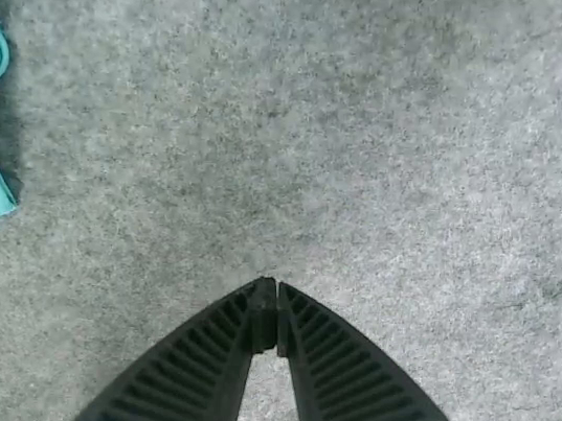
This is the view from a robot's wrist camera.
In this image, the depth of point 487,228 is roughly 0.235 m.
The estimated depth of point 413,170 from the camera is 0.225 m.
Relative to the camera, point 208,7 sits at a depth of 0.203 m.
